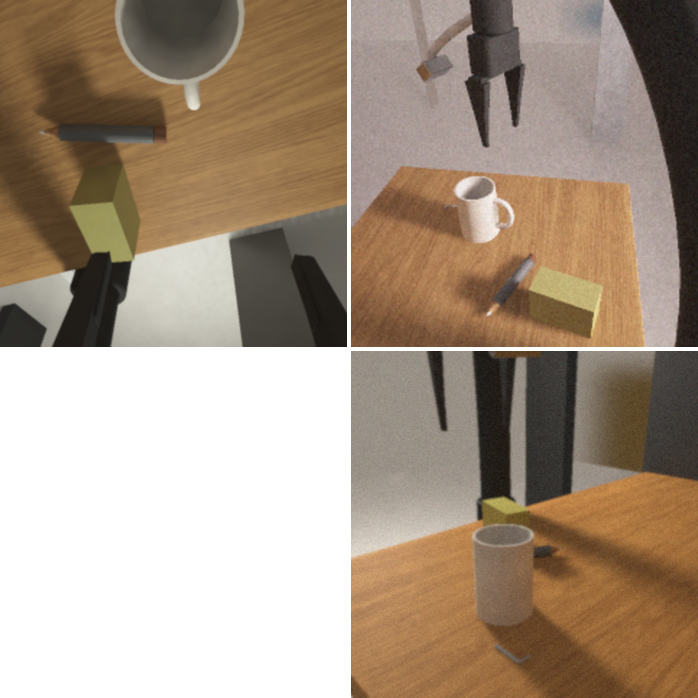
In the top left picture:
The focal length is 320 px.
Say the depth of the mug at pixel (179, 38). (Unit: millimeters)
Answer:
It's about 278 millimeters away.
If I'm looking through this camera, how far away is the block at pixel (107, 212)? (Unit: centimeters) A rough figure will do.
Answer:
Estimated at 33 centimeters.
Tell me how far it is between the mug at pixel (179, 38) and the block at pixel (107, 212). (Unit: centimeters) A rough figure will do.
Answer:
approx 18 centimeters
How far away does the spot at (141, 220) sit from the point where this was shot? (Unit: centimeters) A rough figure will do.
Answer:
Depth: 43 centimeters.
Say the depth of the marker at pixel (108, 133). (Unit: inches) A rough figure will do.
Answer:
Its depth is about 13 inches.
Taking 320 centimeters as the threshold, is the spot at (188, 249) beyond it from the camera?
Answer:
No.
